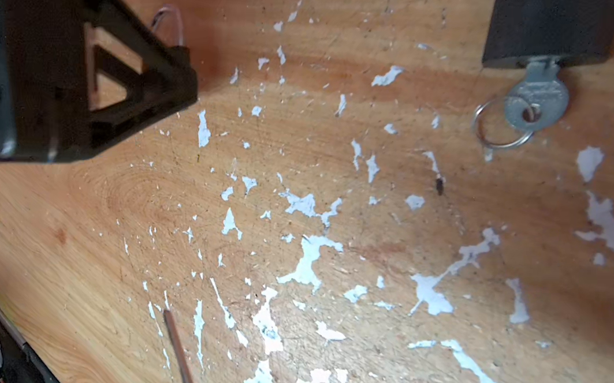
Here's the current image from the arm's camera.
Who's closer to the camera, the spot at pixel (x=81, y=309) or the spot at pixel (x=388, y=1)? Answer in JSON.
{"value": "spot at pixel (x=388, y=1)"}
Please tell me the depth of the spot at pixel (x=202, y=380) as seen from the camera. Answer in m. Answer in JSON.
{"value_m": 0.216}
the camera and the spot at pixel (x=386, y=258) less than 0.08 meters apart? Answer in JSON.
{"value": false}
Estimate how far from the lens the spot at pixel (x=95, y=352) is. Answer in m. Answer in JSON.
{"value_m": 0.265}
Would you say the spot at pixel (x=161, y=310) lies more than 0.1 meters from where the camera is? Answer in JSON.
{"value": true}
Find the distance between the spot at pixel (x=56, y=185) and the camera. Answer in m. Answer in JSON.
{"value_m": 0.298}
